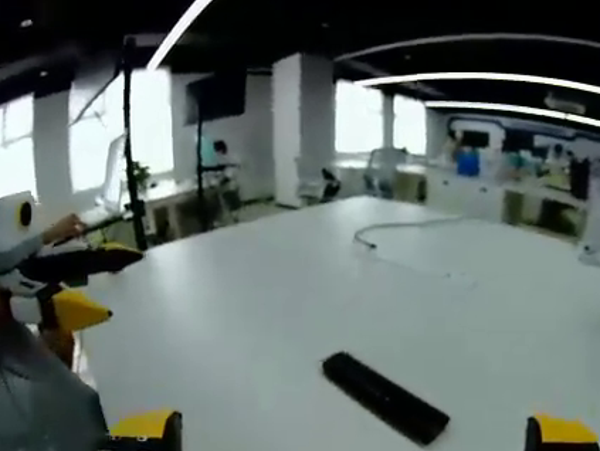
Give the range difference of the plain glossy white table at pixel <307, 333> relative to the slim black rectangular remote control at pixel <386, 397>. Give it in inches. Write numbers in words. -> Five inches
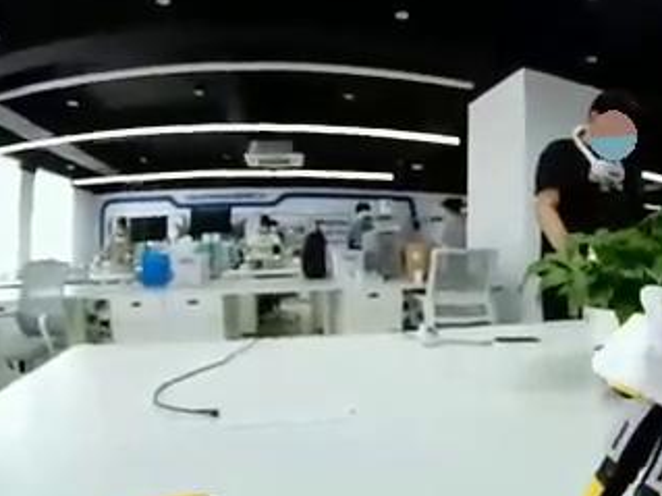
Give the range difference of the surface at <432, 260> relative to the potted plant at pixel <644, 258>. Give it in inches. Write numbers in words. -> Eighty-three inches
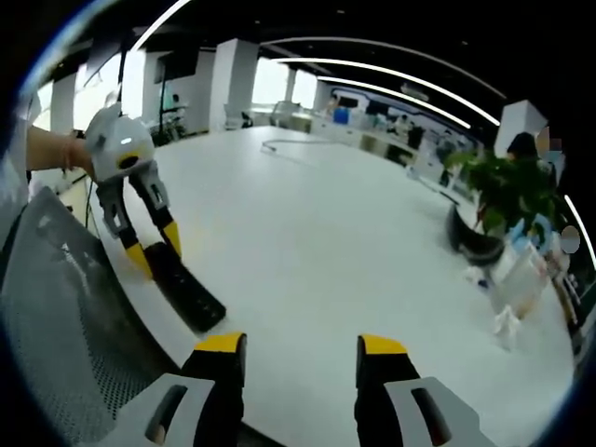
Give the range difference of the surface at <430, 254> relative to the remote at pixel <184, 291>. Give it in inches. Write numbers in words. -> Six inches
